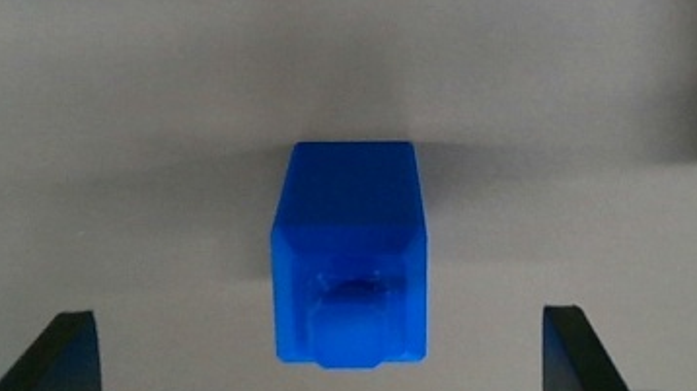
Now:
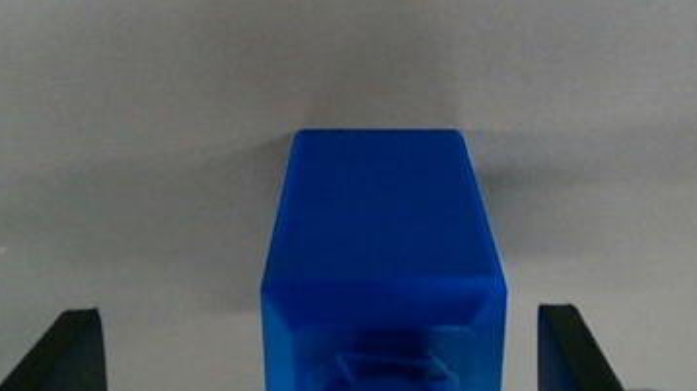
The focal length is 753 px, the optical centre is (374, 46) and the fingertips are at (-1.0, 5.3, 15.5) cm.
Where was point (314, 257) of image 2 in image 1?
[309, 208]
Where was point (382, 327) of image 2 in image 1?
[350, 256]
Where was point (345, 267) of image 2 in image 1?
[326, 217]
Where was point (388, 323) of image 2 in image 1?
[354, 253]
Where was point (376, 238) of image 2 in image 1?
[347, 203]
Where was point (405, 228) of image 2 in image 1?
[367, 198]
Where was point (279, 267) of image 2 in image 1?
[283, 217]
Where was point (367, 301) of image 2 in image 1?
[339, 238]
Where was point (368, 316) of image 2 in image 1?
[342, 248]
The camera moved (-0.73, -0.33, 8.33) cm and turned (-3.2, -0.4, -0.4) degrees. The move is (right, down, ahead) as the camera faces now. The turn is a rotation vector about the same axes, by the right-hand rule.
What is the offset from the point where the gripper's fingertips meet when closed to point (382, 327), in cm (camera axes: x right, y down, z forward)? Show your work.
In image 1: (350, 256)
Lens distortion: small
Without the rotation = (350, 256) rotated by (3.2, 0.4, 0.4) degrees = (354, 211)
Disparity in y = 211 - 327 = -116 px
Pixels from centre = 211 - 46 = 165 px
Depth = (focal length × move down - pixels from centre × move ahead) / disparity = (753 × (-0.33) - 165 × 8.33) / (-116) = (-248.49 - 1374.45) / (-116) = -1622.94 / (-116) = 14.0 cm
Right of the camera = (x - centre x) × depth / focal length = (382 - 374) × 14.0 / 753 = 0.1 cm
Down from the camera = (y - centre y) × depth / focal length = (327 - 46) × 14.0 / 753 = 5.2 cm
From the fingertips = (right, down, depth) - fingertips = (0.1, 5.2, 14.0) - (-1.0, 5.3, 15.5) = (1.1, -0.1, -1.5) cm
Would closing now pinch that exact spot? yes
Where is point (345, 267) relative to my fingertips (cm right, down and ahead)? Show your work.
In image 1: (326, 217)
Lens distortion: small
Without the rotation = (326, 217) rotated by (3.2, 0.4, 0.4) degrees = (331, 173)
Disparity in y = 173 - 267 = -94 px
Pixels from centre = 173 - 46 = 127 px
Depth = (focal length × move down - pixels from centre × move ahead) / disparity = (753 × (-0.33) - 127 × 8.33) / (-94) = (-248.49 - 1057.91) / (-94) = -1306.4 / (-94) = 13.9 cm
Right of the camera = (x - centre x) × depth / focal length = (345 - 374) × 13.9 / 753 = -0.5 cm
Down from the camera = (y - centre y) × depth / focal length = (267 - 46) × 13.9 / 753 = 4.1 cm
From the fingertips = (right, down, depth) - fingertips = (-0.5, 4.1, 13.9) - (-1.0, 5.3, 15.5) = (0.5, -1.2, -1.6) cm
Would closing now pinch that exact spot? maybe
